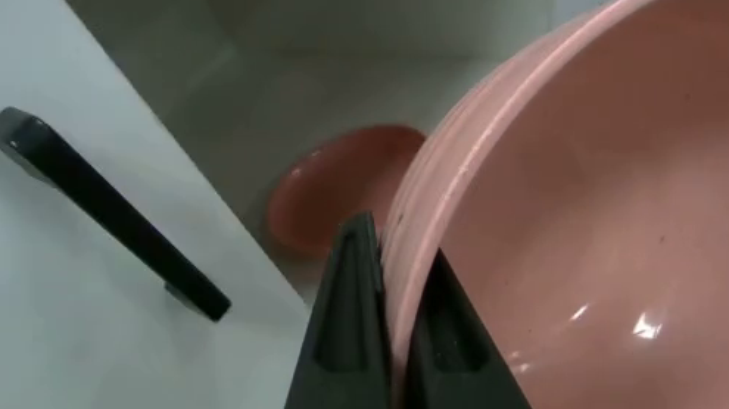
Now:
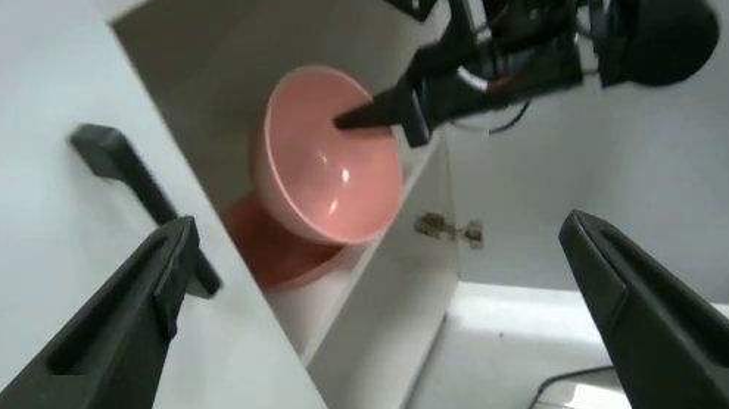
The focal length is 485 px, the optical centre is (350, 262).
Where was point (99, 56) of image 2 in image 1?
[6, 10]
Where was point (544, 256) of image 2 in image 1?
hidden
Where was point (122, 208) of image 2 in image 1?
[74, 221]
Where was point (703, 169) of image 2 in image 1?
out of view
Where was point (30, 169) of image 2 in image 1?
out of view
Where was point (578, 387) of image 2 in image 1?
hidden
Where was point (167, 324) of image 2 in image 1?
on the gripper
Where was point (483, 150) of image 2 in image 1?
hidden
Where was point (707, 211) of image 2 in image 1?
out of view
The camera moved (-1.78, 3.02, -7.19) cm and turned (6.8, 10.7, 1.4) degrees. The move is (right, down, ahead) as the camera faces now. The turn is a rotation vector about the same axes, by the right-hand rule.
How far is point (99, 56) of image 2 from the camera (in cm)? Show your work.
Same point in image 1: (6, 10)
Lens distortion: small
With the camera's turn undone = (6, 10) rotated by (-6.8, -10.7, -1.4) degrees = (-133, 54)
Parallax in x = -133 - 99 = -232 px
Pixels from centre = -133 - 350 = -483 px
Depth = (focal length * move right - pixels from centre * move ahead) / parallax = (485 * (-1.78) - (-483) * (-7.19)) / (-232) = (-863.3 - 3472.77) / (-232) = -4336.07 / (-232) = 18.7 cm
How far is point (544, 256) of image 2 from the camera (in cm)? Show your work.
Same point in image 1: hidden, so can't triangulate
Estimated depth ≈ 68.5 cm
